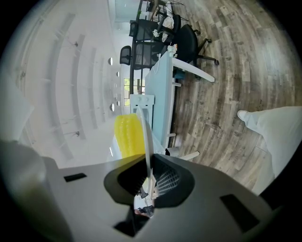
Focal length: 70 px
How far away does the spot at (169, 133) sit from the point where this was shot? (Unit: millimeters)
1819 mm

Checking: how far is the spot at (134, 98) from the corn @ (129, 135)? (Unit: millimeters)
614 mm

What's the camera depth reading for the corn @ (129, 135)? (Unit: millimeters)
106 mm

